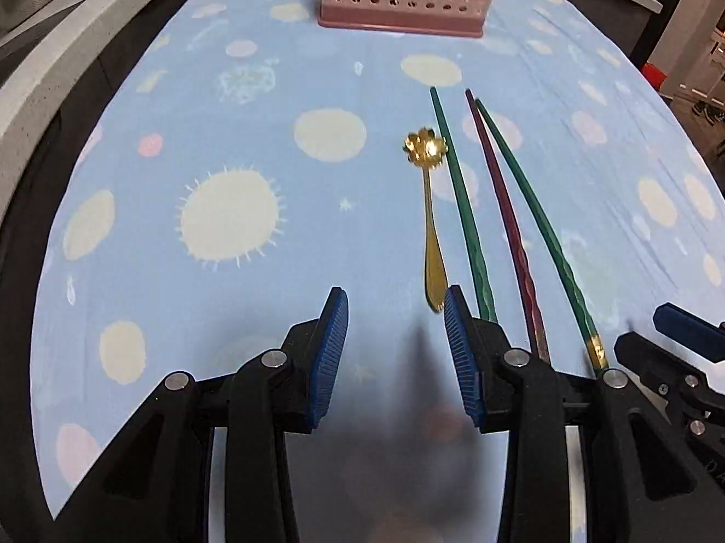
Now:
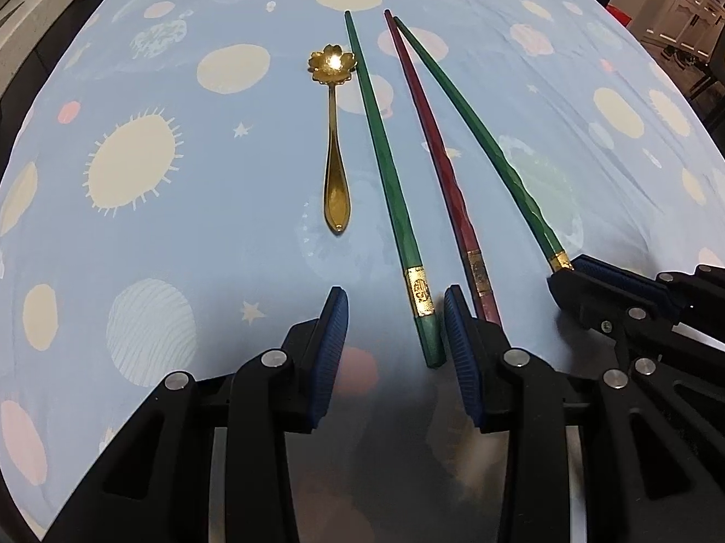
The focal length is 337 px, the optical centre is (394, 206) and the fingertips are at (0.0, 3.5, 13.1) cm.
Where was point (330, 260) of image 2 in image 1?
[430, 333]
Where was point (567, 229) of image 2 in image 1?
[605, 314]
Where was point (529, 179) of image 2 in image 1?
[582, 270]
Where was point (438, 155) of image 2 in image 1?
[516, 247]
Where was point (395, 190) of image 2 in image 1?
[483, 278]
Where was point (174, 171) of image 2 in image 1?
[280, 235]
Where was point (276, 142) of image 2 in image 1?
[379, 222]
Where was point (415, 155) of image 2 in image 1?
[498, 246]
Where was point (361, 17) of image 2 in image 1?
[446, 95]
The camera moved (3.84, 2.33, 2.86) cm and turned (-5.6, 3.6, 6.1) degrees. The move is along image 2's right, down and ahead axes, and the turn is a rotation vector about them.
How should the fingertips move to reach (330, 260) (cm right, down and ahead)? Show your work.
In image 1: (430, 333)
Lens distortion: small
With the camera's turn undone = (430, 333) rotated by (5.6, -3.6, -6.1) degrees = (419, 293)
Shift in x = 419 - 330 = 89 px
Pixels from centre = 419 - 394 = 25 px
Depth = (focal length * move right - pixels from centre * move ahead) / shift = (337 * 3.84 - 25 * 2.86) / 89 = (1294.08 - 71.5) / 89 = 1222.58 / 89 = 13.7 cm
Right of the camera = (x - centre x) * depth / focal length = (330 - 394) * 13.7 / 337 = -2.6 cm
Down from the camera = (y - centre y) * depth / focal length = (260 - 206) * 13.7 / 337 = 2.2 cm
From the fingertips = (right, down, depth) - fingertips = (-2.6, 2.2, 13.7) - (0.0, 3.5, 13.1) = (-2.6, -1.3, 0.6) cm
Between the fingers? maybe
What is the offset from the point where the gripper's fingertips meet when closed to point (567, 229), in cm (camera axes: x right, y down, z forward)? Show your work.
In image 1: (605, 314)
Lens distortion: too large to triangulate
Depth ≈ 15.6 cm
Right of the camera ≈ 8.8 cm
Down from the camera ≈ 1.2 cm
From the fingertips = (right, down, depth) - fingertips = (8.8, 1.2, 15.6) - (0.0, 3.5, 13.1) = (8.8, -2.3, 2.5) cm
Between the fingers? no
